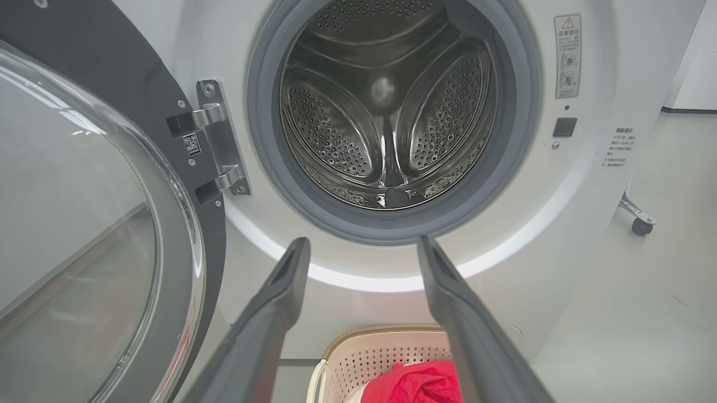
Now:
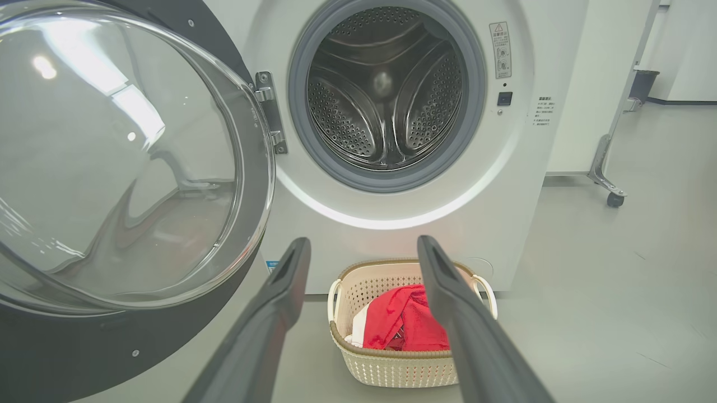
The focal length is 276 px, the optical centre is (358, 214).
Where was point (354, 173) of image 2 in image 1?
[344, 220]
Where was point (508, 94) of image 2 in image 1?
[571, 121]
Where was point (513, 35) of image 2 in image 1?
[588, 34]
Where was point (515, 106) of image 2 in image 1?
[578, 138]
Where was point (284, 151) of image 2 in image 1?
[246, 191]
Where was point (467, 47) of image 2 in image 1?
[518, 49]
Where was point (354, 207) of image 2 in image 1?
[345, 264]
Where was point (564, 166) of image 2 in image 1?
hidden
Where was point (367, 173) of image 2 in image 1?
[362, 218]
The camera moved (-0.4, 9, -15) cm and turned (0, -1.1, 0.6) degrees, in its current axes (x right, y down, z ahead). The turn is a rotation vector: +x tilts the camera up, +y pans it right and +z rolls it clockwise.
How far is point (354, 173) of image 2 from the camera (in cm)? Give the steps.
Same point in image 1: (344, 220)
Lens distortion: small
Without the rotation = (344, 220) rotated by (0, 1.1, -0.6) degrees = (349, 220)
Shift in y = 220 - 173 = 47 px
Pixels from centre = 220 - 214 = 6 px
Depth = (focal length × move down - pixels from centre × move ahead) / shift = (276 × 9 - 6 × (-15)) / 47 = (2484 - (-90)) / 47 = 2574 / 47 = 54.8 cm
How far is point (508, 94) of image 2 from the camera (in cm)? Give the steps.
Same point in image 1: (571, 121)
Lens distortion: small
Without the rotation = (571, 121) rotated by (0, 1.1, -0.6) degrees = (579, 117)
Shift in x = 579 - 508 = 71 px
Pixels from centre = 579 - 358 = 221 px
Depth = (focal length × move right - pixels from centre × move ahead) / shift = (276 × (-0.4) - 221 × (-15)) / 71 = (-110.4 - (-3315)) / 71 = 3204.6 / 71 = 45.1 cm
